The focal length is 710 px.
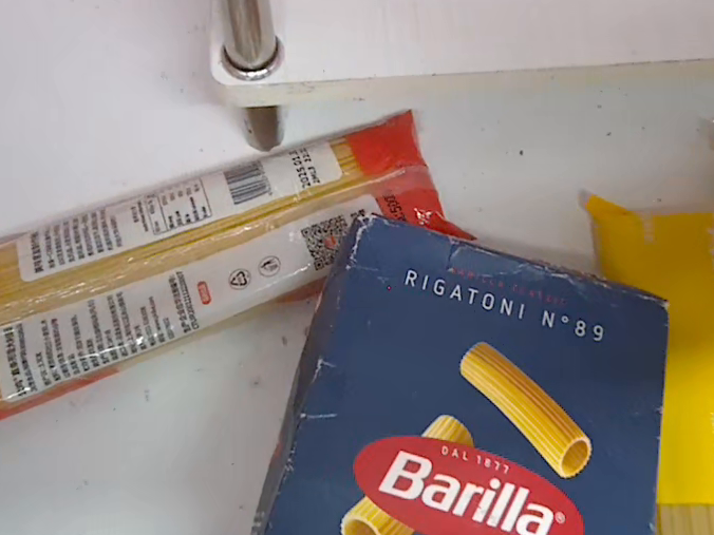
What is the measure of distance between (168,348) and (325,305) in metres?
0.09

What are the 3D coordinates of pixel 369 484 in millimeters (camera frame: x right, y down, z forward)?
(5, 76, 267)

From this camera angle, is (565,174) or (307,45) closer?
(307,45)

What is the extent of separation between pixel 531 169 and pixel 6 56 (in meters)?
0.32

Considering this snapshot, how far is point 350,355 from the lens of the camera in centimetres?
28.8

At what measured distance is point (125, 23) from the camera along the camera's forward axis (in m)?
0.44

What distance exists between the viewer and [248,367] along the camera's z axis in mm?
358

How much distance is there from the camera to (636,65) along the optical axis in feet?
1.18

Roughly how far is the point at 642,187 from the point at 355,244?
0.19 metres

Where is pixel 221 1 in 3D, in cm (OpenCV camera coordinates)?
(-6.0, -11.1, 31.6)

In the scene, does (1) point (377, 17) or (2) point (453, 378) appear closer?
(2) point (453, 378)

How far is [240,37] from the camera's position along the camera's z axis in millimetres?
330

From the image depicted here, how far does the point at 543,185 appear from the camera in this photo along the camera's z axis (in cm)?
40.2

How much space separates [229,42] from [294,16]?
4.5 cm

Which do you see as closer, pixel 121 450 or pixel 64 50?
pixel 121 450

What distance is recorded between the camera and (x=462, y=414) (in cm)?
28.2

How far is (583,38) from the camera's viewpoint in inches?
14.25

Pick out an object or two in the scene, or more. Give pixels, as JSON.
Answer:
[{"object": "red-ended clear film spaghetti packet", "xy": [134, 284]}]
